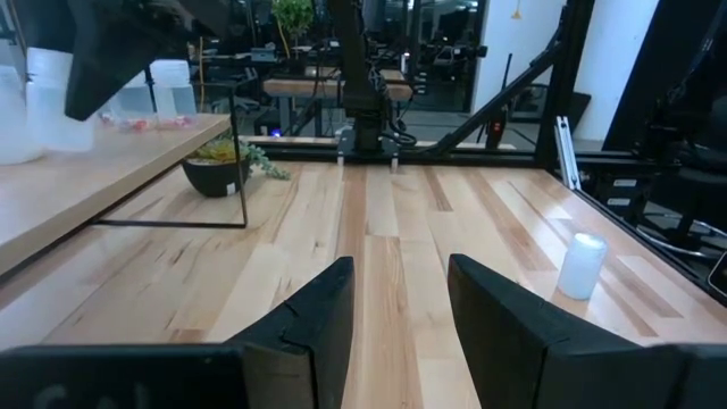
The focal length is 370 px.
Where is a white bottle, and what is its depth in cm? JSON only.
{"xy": [61, 132], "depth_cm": 25.1}
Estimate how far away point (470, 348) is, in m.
0.088
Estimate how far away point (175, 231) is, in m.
0.475
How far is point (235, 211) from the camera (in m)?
0.533
